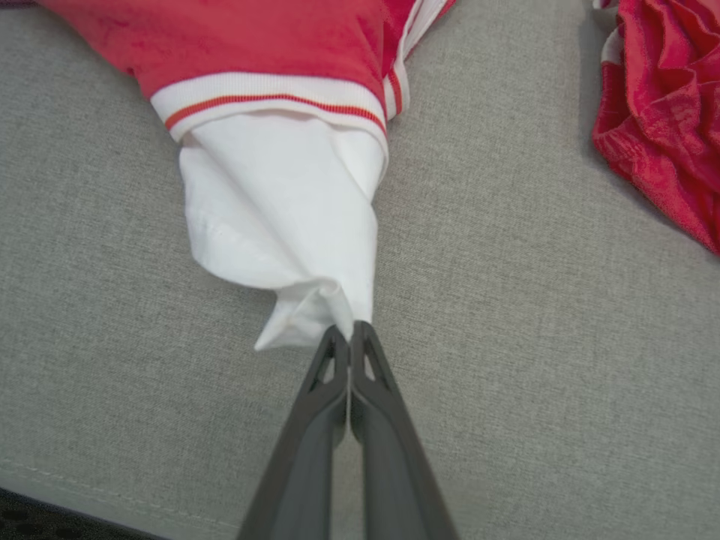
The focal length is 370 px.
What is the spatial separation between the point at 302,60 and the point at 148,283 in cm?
10.3

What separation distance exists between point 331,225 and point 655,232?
0.170 meters

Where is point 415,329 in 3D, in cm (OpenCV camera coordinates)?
(2.3, 2.5, 15.4)

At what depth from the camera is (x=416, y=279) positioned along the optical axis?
159 mm

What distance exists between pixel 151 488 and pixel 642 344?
0.209 meters

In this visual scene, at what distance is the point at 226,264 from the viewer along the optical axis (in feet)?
0.380

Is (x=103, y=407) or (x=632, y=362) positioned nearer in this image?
(x=103, y=407)

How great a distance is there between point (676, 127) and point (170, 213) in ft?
0.759

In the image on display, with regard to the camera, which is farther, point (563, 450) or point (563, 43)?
point (563, 43)

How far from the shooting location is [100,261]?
0.144m

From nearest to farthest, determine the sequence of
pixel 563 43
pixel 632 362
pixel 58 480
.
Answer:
pixel 58 480 → pixel 632 362 → pixel 563 43

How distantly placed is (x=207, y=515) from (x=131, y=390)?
5.4cm

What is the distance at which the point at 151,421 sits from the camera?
133 mm

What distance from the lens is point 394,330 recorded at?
15.2 cm

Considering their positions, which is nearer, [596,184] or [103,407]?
[103,407]

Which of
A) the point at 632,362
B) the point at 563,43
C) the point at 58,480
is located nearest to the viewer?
the point at 58,480

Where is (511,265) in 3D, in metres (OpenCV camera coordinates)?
(0.067, -0.002, 0.167)

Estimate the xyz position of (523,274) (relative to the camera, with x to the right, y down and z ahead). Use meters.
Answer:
(0.072, 0.002, 0.167)

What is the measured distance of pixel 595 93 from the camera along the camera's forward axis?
8.27 inches

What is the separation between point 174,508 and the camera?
130 millimetres

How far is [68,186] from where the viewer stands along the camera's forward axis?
149mm

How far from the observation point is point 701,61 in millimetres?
163

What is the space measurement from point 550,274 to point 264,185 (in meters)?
0.130
